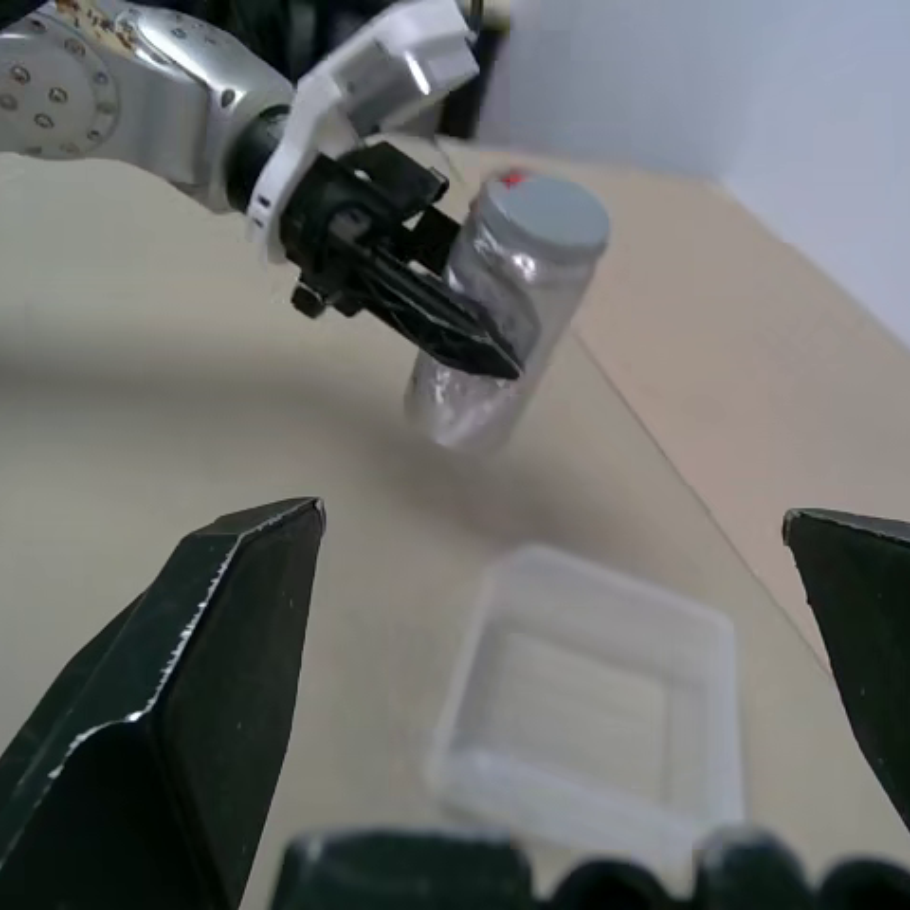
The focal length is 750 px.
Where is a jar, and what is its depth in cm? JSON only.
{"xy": [510, 313], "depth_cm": 28.9}
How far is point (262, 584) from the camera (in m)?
0.078
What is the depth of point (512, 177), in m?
0.283
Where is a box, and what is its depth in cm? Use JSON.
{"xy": [598, 709], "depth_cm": 30.6}
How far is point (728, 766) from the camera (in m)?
0.299
